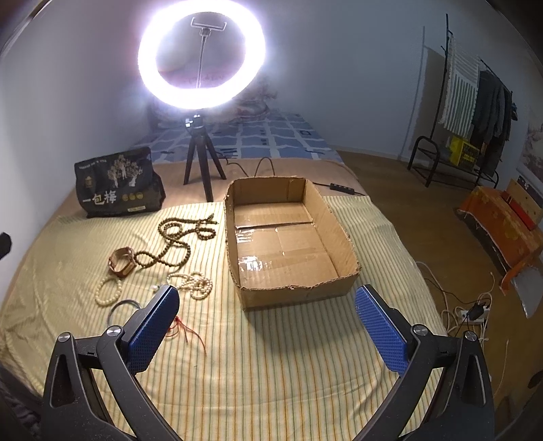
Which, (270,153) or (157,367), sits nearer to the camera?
(157,367)

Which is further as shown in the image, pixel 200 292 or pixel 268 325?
pixel 200 292

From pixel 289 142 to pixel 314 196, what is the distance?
1.794 ft

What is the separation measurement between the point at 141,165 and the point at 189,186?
16.3 centimetres

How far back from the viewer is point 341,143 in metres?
1.724

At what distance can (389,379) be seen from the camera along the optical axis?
0.610ft

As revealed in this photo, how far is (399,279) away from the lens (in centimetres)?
31.2

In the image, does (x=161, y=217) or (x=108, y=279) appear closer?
(x=108, y=279)

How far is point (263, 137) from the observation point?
0.908 m

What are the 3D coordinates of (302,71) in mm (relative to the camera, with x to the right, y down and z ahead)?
(279, -1210, 1302)

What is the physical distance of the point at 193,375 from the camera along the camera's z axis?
194 mm

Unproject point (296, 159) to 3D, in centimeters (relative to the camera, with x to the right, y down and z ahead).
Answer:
(9.6, -22.0, 67.5)

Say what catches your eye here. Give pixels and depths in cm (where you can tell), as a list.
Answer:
- cardboard box (288, 249): 35.9 cm
- long bead strand (173, 244)
- brown bangle (122, 263)

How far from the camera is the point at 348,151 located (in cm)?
177.3

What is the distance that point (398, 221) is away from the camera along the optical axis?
3.332ft

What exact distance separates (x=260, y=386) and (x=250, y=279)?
15.7cm

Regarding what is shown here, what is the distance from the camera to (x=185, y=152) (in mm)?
730

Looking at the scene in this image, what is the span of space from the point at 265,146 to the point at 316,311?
70.0 cm
